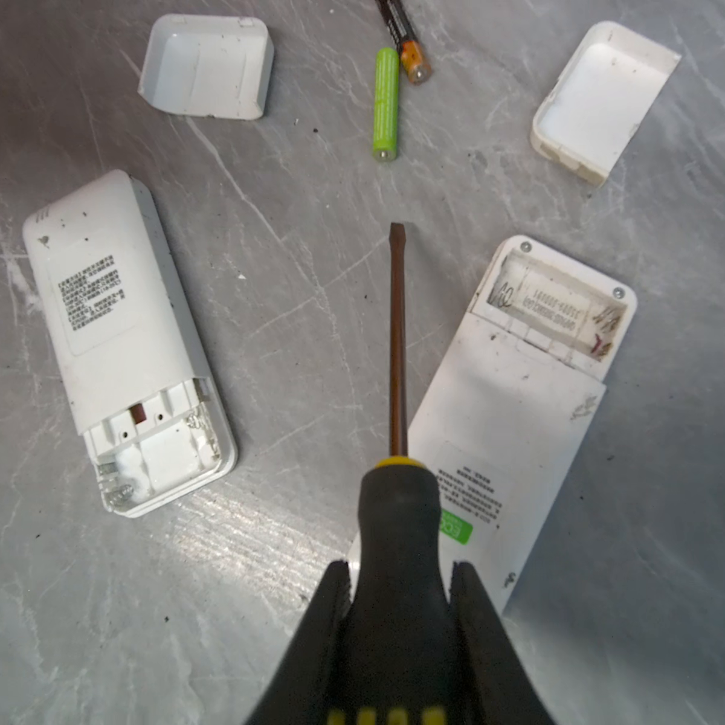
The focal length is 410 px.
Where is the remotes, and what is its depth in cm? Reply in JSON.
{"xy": [116, 327], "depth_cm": 16.0}
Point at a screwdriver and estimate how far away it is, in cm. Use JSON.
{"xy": [397, 352], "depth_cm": 12.7}
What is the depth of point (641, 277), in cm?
16.0
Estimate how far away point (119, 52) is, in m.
0.196
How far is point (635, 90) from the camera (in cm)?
16.7
